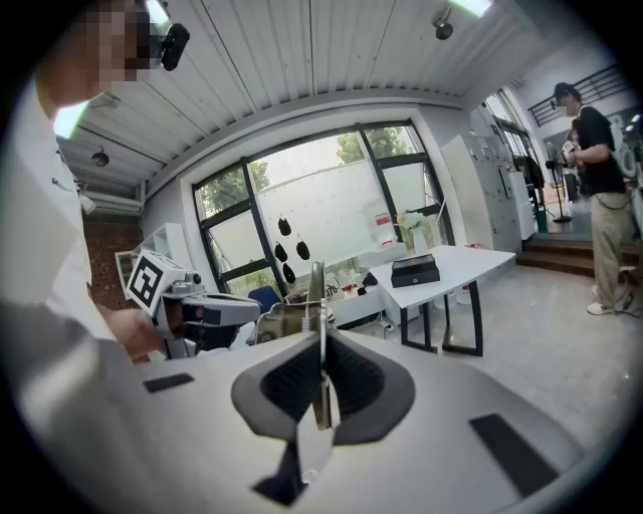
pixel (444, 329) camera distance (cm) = 112
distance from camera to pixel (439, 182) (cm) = 184
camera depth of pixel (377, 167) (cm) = 184
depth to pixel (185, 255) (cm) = 149
